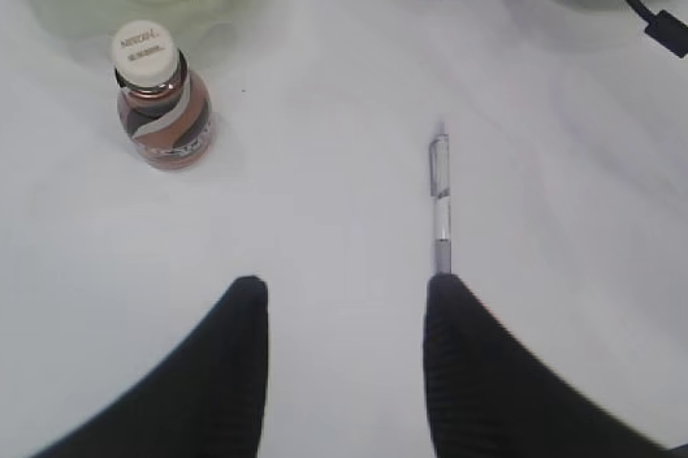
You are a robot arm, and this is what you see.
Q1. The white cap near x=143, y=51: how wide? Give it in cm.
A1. 3.0 centimeters

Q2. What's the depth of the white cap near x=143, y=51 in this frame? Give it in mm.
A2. 325 millimeters

